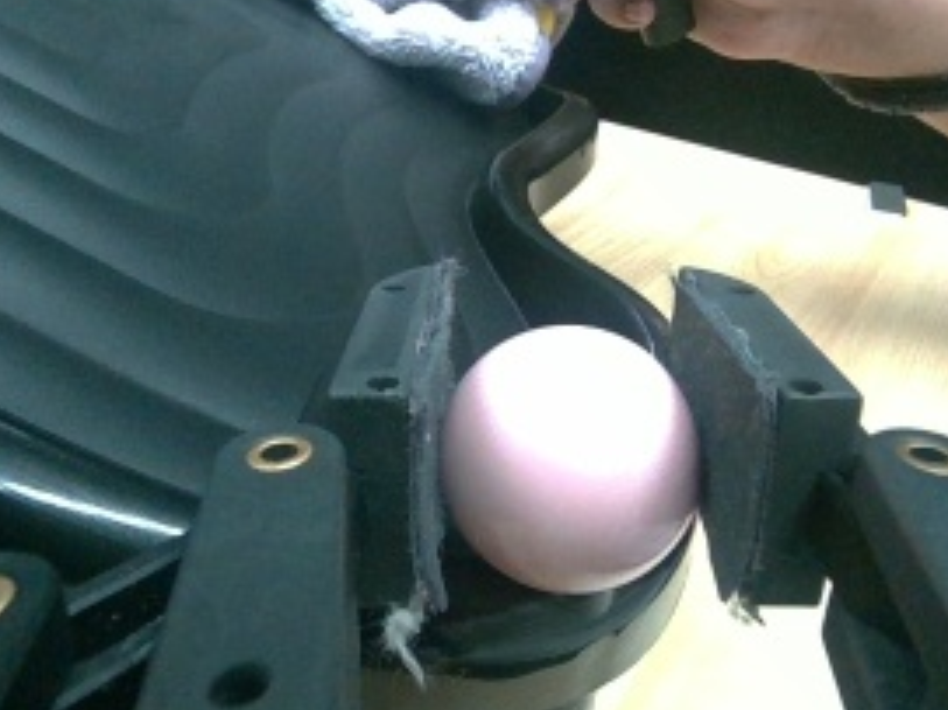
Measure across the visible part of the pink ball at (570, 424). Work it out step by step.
Real size ≈ 3.2 cm
Opposite edges: (570, 327), (570, 592)
Size in the image = 592 − 327 = 265 px
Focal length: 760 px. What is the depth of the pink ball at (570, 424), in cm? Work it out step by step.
Distance = focal length × real size ÷ size in the image = 760 × 3.2 ÷ 265 = 9.2 cm
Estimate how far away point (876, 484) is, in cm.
6.6
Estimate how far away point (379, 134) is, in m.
0.25
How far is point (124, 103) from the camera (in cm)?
23.2
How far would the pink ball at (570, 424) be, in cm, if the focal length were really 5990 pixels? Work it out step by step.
Distance = focal length × real size ÷ size in the image = 5990 × 3.2 ÷ 265 = 72.3 cm
